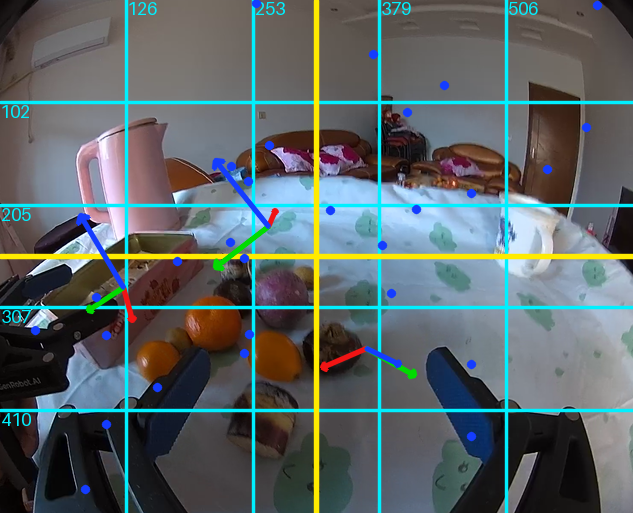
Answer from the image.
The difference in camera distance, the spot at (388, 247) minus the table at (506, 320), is 147 mm.
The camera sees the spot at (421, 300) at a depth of 247 mm.
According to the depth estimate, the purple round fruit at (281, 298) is 202 mm from the camera.
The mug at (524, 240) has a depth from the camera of 259 mm.
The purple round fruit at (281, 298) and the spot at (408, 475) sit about 157 mm from each other.
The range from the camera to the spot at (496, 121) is 2849 mm.
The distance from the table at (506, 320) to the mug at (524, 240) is 125 mm.
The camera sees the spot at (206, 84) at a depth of 2081 mm.
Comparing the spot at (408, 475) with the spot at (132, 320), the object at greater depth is the spot at (132, 320).
